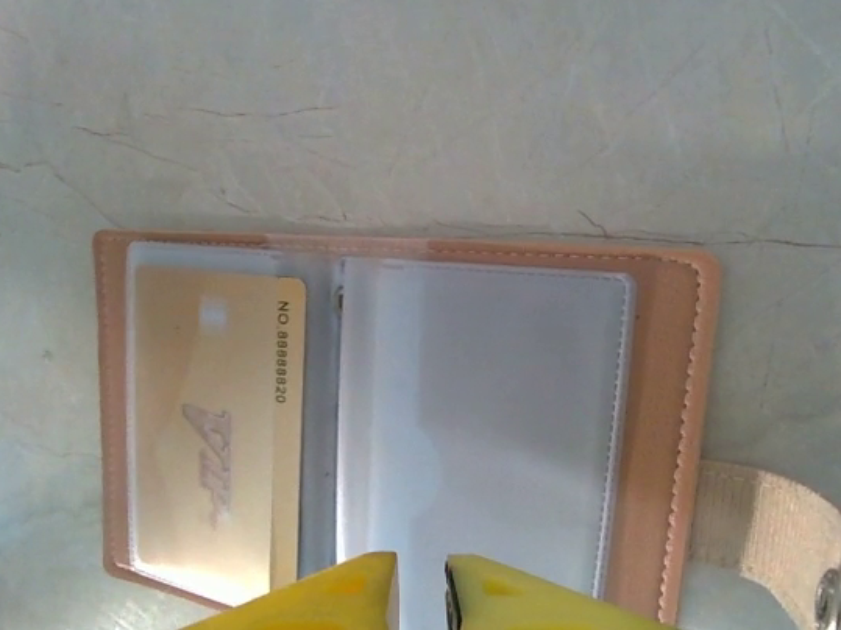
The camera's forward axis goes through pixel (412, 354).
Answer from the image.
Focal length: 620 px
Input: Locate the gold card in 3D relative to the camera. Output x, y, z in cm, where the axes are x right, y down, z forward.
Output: (-5.0, -0.4, 15.8)
